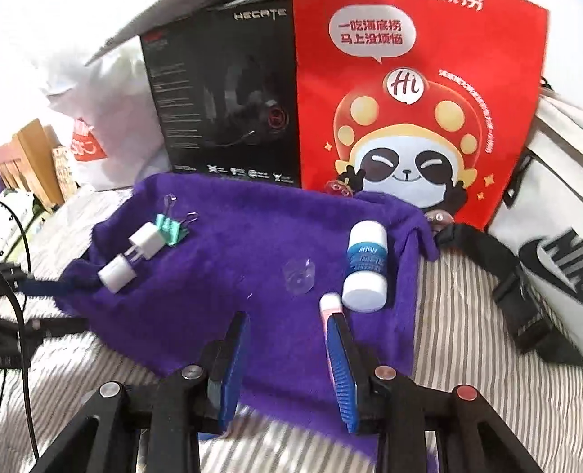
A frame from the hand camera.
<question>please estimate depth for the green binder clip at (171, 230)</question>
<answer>I'd estimate 28.3 centimeters.</answer>
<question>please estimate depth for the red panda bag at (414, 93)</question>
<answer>I'd estimate 20.1 centimeters.</answer>
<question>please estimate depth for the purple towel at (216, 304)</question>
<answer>I'd estimate 23.3 centimeters.</answer>
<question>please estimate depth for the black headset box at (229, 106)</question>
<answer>I'd estimate 29.1 centimeters.</answer>
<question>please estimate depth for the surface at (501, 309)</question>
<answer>I'd estimate 20.5 centimeters.</answer>
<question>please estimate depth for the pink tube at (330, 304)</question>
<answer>I'd estimate 21.4 centimeters.</answer>
